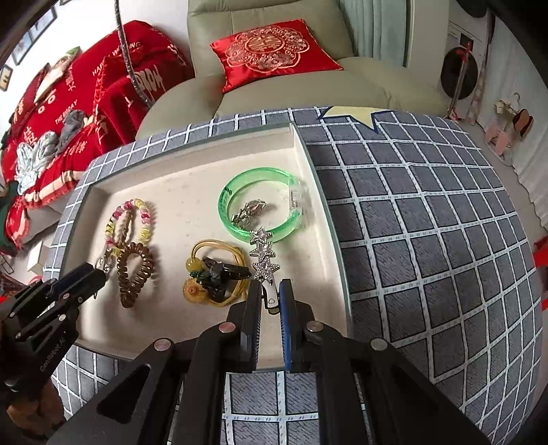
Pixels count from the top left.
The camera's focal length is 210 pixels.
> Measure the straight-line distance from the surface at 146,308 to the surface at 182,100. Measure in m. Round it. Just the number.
0.60
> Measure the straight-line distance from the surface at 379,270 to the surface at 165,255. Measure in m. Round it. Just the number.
0.18
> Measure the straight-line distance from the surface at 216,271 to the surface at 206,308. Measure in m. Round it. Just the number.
0.03
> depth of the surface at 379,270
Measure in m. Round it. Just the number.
0.15
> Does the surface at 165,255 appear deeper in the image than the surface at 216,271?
yes
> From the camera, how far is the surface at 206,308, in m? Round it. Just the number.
0.15
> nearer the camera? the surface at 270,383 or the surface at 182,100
surface at 270,383
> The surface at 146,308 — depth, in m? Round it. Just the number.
0.16
